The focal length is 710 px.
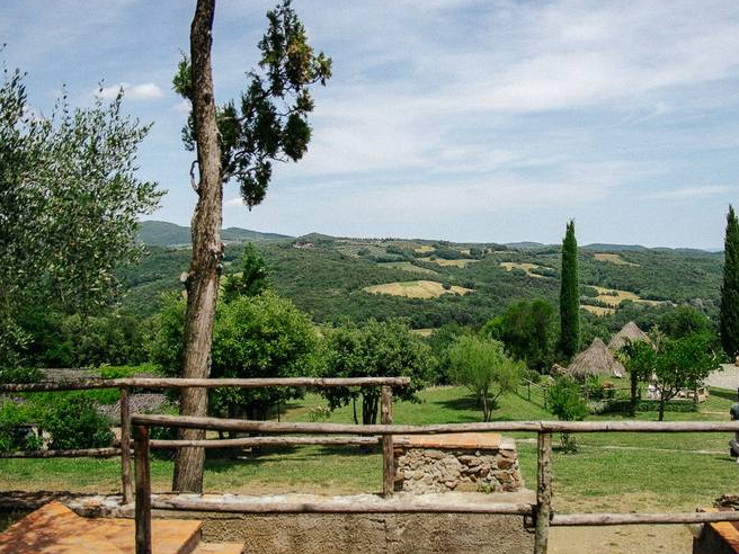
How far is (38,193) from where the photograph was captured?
695 cm

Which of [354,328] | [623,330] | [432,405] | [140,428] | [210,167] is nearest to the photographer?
[140,428]

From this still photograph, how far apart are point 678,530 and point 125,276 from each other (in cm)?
767

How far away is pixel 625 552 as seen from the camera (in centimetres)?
829

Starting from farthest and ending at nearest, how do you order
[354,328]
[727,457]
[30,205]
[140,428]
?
[354,328], [727,457], [30,205], [140,428]

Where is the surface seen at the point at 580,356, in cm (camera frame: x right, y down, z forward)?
(1235, 464, 4093)

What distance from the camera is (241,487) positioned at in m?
12.1

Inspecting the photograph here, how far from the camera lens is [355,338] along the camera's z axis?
26.8 meters

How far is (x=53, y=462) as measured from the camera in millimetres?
16341

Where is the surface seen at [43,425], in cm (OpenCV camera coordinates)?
(-913, 417, 2083)

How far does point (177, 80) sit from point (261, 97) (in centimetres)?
117

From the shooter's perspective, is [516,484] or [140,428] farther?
[516,484]

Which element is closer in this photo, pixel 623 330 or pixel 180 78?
pixel 180 78

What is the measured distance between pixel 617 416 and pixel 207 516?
3043 centimetres

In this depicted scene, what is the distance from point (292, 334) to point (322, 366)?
2352 millimetres

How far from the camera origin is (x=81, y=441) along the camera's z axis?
63.3 feet

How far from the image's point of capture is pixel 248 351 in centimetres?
2129

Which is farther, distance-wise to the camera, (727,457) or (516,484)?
(727,457)

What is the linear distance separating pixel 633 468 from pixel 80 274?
12136 mm

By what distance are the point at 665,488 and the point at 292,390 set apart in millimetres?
14332

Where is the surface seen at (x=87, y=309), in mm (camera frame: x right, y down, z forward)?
(-2921, 334, 7673)

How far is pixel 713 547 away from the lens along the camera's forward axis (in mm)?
6117

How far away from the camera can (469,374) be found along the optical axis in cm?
3413
